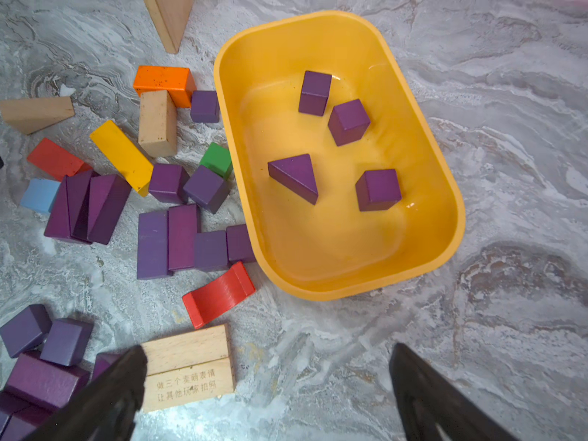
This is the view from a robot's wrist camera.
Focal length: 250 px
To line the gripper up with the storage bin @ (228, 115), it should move 3.3 centimetres to the left and 6.5 centimetres up.
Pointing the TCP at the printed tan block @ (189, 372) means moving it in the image down.
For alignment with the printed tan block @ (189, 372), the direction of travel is left.
